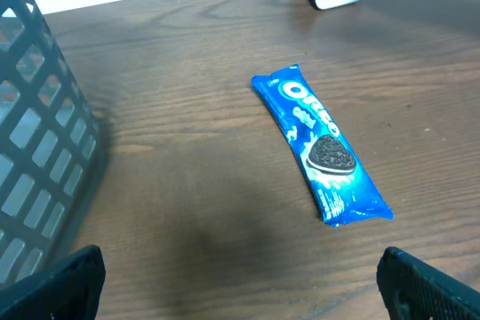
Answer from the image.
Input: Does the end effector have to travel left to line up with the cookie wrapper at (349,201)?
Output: no
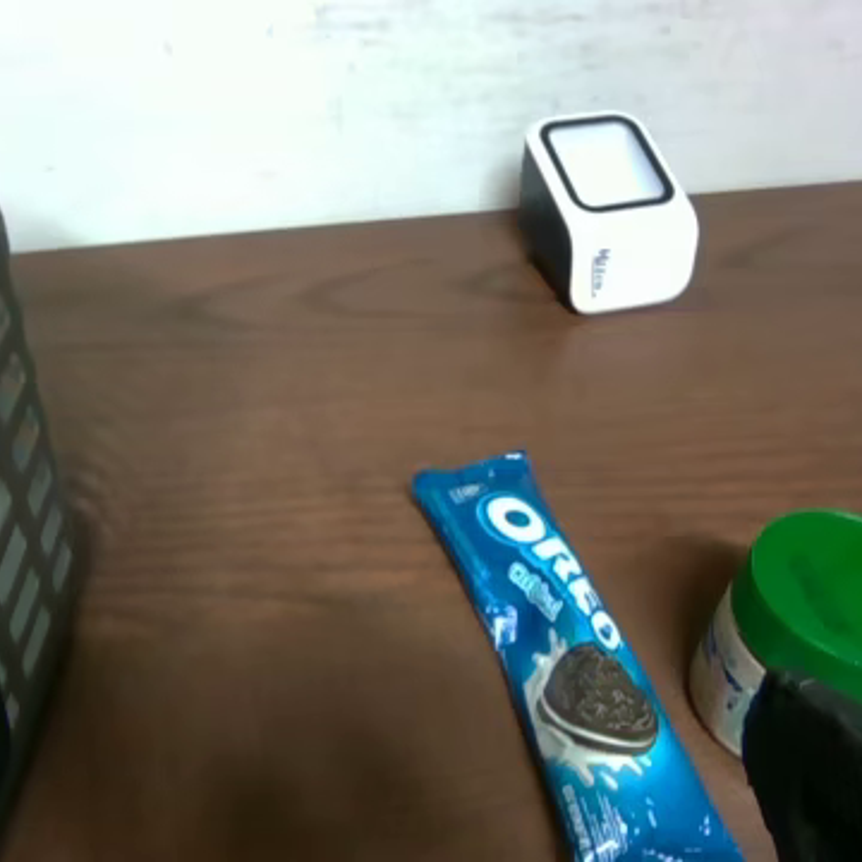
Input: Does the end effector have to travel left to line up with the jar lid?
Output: no
